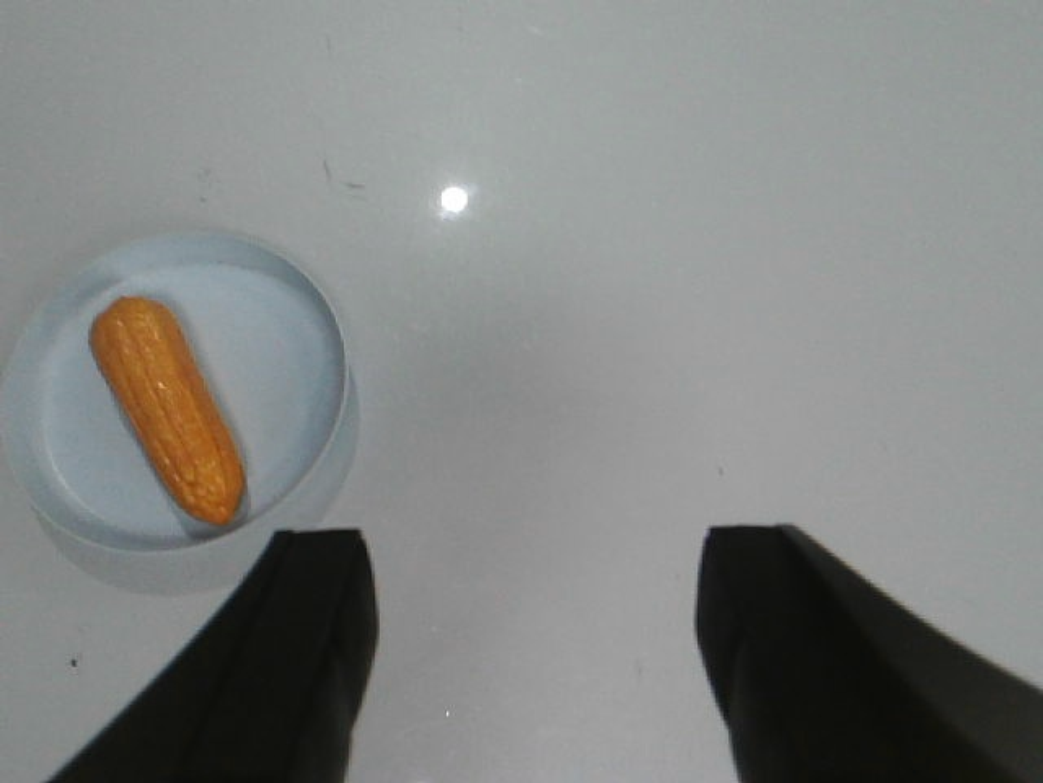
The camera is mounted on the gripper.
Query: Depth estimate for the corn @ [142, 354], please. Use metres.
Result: 0.416 metres
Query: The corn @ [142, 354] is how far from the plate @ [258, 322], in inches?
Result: 2.7 inches
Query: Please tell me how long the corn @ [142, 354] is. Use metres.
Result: 0.131 metres
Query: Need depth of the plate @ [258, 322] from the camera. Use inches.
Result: 18.4 inches
